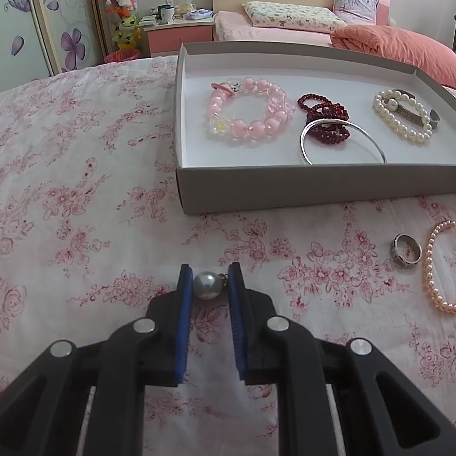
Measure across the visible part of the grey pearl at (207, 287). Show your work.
Actual size ≈ 1.3 cm
Edge pixels: (207, 271), (207, 300)
Apparent size = 300 − 271 = 29 px
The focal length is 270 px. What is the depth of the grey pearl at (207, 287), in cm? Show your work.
Distance = focal length × actual size ÷ apparent size = 270 × 1.3 ÷ 29 = 12.1 cm
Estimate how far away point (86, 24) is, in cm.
144.9
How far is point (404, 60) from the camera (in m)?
0.806
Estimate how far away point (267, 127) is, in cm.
19.1
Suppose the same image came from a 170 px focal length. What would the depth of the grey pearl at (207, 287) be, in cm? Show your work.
Distance = focal length × actual size ÷ apparent size = 170 × 1.3 ÷ 29 = 7.6 cm
